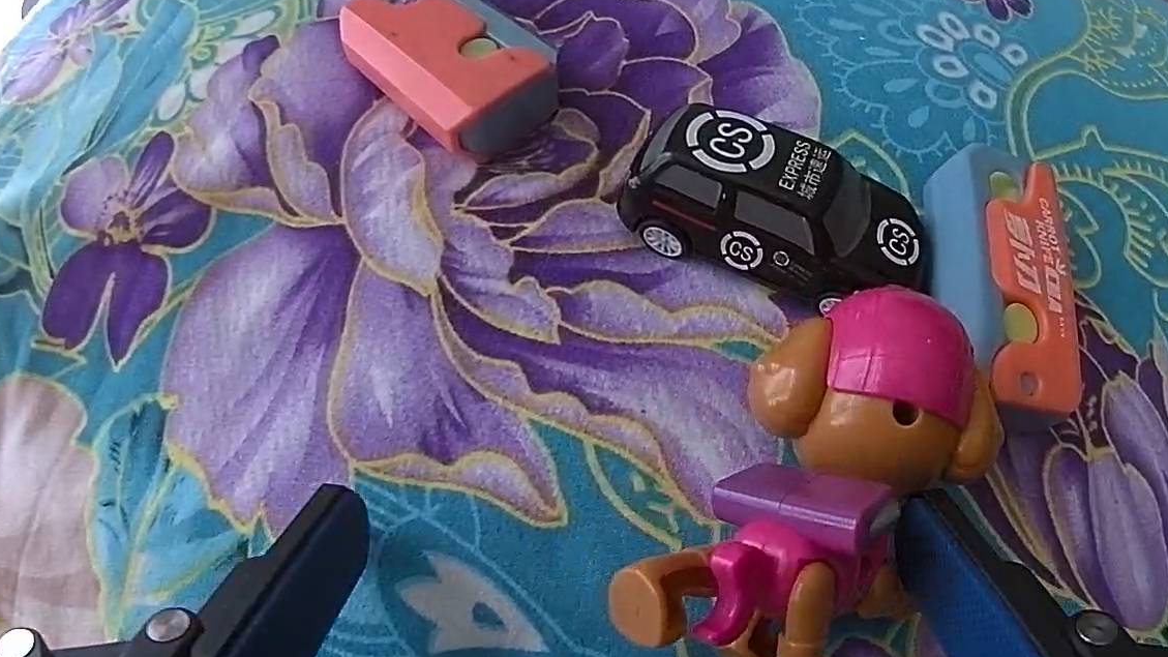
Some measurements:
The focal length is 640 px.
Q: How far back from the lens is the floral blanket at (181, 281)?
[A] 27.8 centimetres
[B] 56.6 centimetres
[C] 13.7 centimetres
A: [C] 13.7 centimetres
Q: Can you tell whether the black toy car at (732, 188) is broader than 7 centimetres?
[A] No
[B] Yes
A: [A] No
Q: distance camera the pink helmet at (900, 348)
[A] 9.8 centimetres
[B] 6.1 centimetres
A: [A] 9.8 centimetres
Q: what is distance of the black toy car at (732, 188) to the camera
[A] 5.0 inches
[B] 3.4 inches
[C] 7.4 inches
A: [A] 5.0 inches
